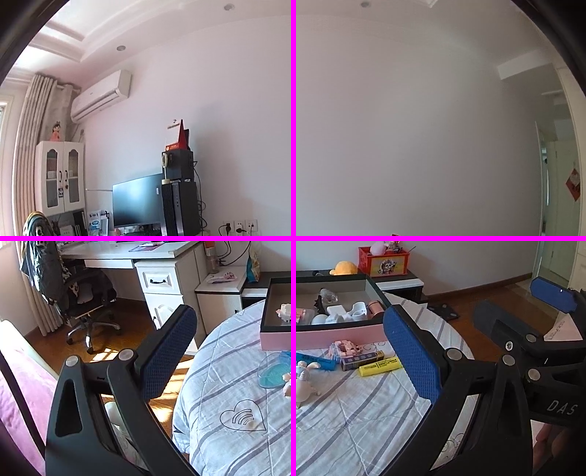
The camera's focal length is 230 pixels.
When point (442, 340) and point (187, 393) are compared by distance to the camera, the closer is point (187, 393).
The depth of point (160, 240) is 1.3m.
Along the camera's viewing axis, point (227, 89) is 1.4m out.
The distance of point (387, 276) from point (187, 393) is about 1.4m.
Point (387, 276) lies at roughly 1.4m from the camera.
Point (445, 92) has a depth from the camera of 1.3m.
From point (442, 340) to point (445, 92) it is 2.1m.
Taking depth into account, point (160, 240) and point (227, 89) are 1.2m apart.
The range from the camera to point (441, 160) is 1.5m.
